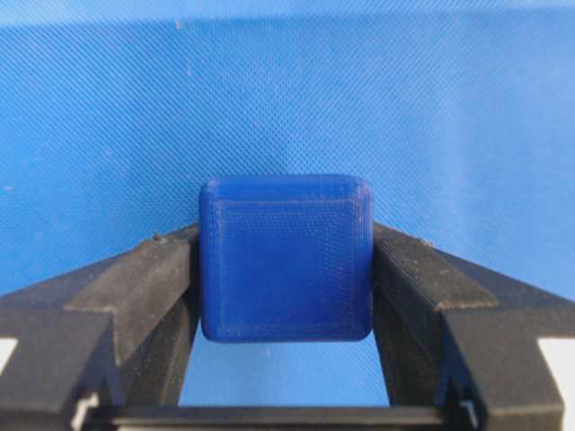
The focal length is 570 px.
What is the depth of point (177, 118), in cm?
17.9
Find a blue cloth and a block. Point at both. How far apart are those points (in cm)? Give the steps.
Blue cloth: pixel (287, 100), depth ≈ 17.9 cm
Block: pixel (285, 258), depth ≈ 12.8 cm
Offset in the image plane ≈ 4.5 cm
Depth offset = 17.9 - 12.8 = 5.1 cm
Distance = √(offset in the image plane² + depth offset²) = √(4.5² + 5.1²) = 6.8 cm
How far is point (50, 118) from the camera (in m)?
0.178
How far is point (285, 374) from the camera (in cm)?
19.5
